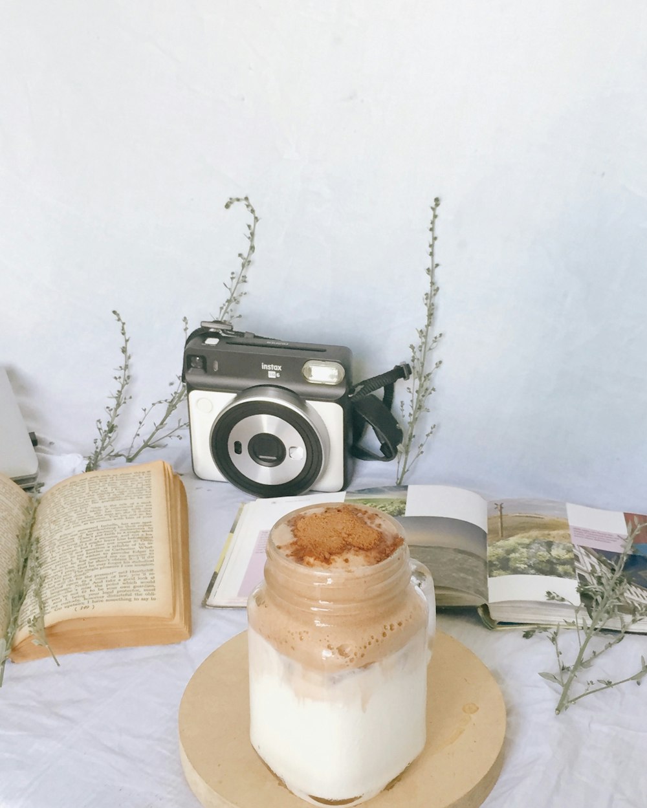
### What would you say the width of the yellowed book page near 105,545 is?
About 0.097 m.

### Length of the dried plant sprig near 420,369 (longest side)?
About 0.228 m.

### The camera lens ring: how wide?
About 0.088 m.

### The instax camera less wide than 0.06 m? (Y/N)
N.

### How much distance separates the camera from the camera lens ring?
About 0.877 m.

